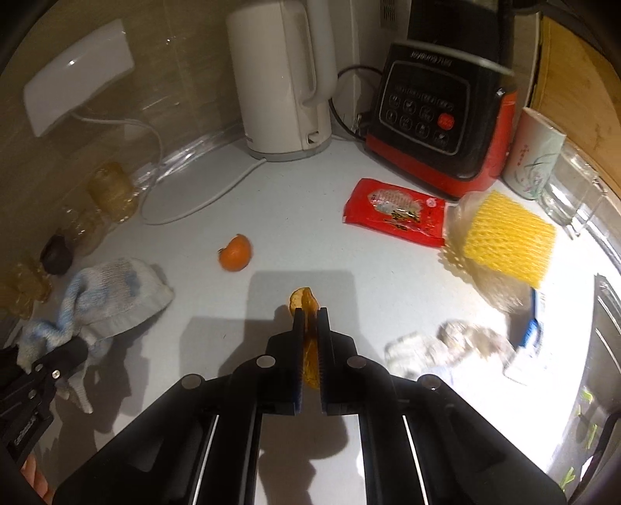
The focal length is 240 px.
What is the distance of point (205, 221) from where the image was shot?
0.284 m

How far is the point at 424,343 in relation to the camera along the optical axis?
0.564 feet

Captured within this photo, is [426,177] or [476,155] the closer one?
[476,155]

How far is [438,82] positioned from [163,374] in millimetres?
417

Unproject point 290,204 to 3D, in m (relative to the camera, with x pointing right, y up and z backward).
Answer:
(-0.023, 0.062, -0.287)

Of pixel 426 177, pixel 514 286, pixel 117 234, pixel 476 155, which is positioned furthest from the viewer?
pixel 117 234

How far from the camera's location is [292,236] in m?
0.255

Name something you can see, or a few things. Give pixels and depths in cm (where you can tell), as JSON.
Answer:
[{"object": "cloth", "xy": [113, 299]}, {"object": "white counter", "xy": [311, 249], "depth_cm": 24.3}]

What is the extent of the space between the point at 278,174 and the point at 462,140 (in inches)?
9.89

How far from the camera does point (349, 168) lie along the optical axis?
0.326 m

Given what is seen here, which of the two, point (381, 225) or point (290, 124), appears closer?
point (381, 225)

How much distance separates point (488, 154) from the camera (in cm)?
20.8

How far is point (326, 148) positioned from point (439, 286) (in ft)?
0.916

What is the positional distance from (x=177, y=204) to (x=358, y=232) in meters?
0.265

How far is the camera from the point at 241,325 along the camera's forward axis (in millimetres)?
199

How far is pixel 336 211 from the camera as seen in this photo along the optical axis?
0.898 feet

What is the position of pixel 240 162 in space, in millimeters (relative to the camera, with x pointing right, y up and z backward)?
(-115, 155, -365)

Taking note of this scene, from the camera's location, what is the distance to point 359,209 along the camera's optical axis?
0.260 m
